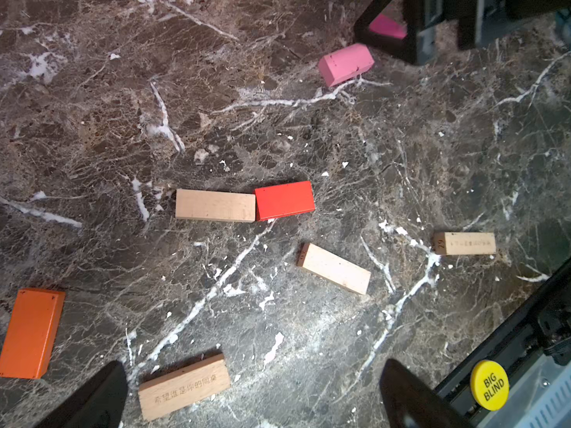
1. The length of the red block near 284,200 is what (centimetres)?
6.1
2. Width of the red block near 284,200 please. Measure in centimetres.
3.1
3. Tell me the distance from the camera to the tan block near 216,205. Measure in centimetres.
24.7
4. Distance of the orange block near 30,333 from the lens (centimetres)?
20.2
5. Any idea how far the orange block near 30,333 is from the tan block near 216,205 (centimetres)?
17.4
